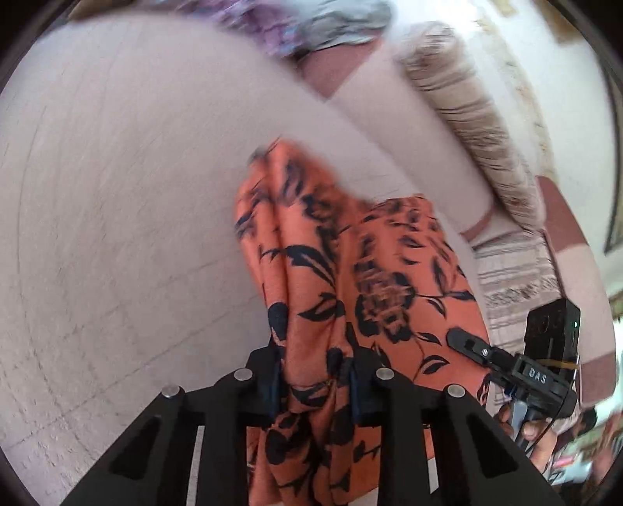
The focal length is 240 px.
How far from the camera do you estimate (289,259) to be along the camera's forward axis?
11.5 cm

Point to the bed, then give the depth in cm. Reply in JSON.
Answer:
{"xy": [117, 175], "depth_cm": 12.2}

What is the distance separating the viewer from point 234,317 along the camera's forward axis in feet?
0.487

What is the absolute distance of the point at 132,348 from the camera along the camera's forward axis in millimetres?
103

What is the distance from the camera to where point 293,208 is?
0.429 feet

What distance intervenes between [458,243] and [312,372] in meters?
0.749

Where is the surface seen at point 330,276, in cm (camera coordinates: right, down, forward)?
(1.0, 0.5, 11.8)

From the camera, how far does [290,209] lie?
5.13 inches

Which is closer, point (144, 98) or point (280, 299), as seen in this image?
point (280, 299)

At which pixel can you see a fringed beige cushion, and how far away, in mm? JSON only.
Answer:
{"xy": [467, 113], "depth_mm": 412}

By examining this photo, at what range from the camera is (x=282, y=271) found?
113 millimetres

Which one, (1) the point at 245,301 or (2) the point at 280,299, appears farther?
(1) the point at 245,301

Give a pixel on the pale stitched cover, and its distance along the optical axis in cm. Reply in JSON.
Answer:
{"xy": [117, 195], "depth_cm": 12.0}

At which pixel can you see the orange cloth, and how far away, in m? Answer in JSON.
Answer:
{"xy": [311, 280], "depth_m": 0.110}

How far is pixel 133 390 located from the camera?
93 mm

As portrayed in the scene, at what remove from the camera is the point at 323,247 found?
124 millimetres

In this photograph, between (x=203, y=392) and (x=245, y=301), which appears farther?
(x=245, y=301)

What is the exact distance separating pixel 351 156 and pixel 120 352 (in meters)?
0.387

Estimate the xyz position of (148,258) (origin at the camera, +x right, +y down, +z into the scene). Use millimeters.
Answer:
(-103, -5, 127)

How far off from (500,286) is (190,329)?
0.913 metres

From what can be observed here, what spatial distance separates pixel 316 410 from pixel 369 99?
0.553 meters
